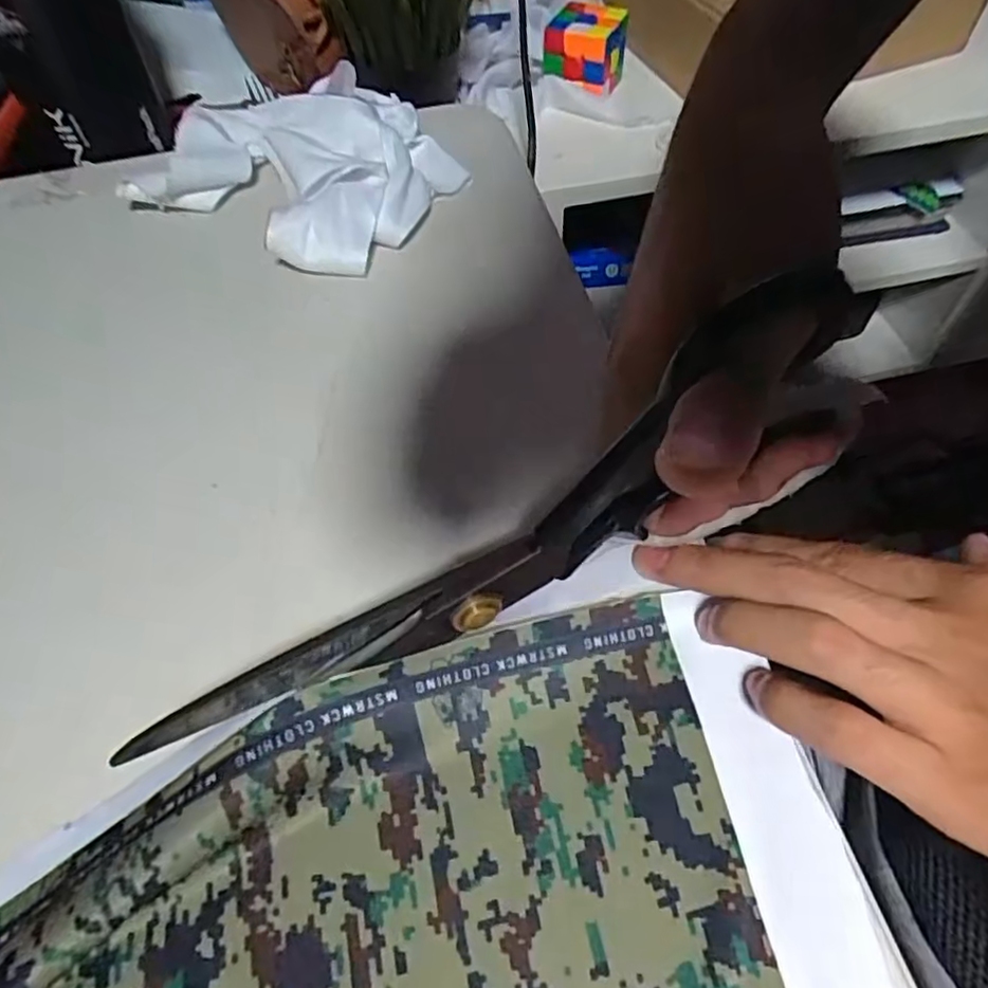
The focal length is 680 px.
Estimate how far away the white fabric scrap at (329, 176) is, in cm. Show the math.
Endpoints: (119, 194), (468, 174)
True size ≈ 18.2 cm
Size in pixels = sqrt((468 - 119)^2 + (194 - 174)^2) = 350 px
Depth = focal length * true size / size in pixels = 680 * 18.2 / 350 = 35.4 cm
